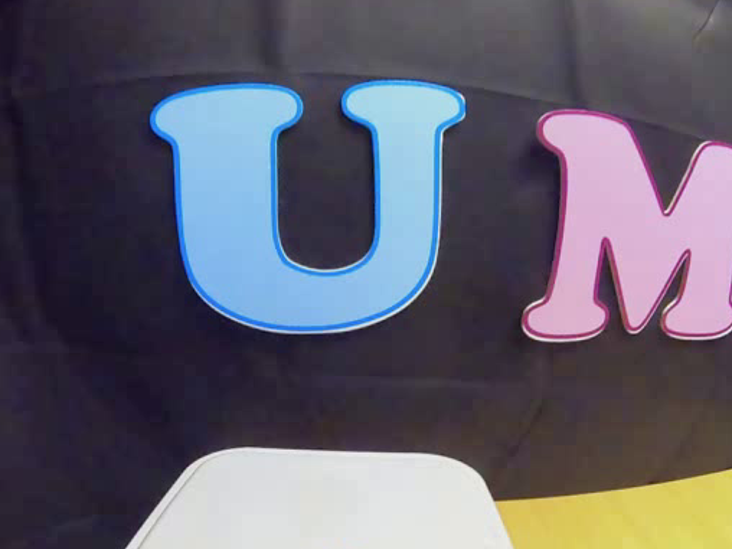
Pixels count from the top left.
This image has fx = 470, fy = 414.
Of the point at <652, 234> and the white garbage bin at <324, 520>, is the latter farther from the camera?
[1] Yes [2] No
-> 2
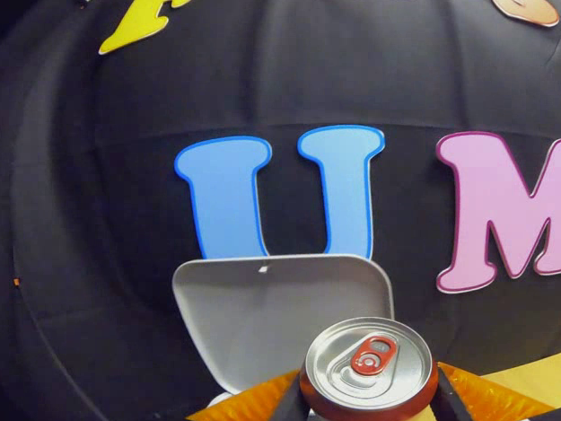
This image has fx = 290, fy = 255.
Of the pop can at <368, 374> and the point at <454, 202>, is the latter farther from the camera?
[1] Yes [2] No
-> 1
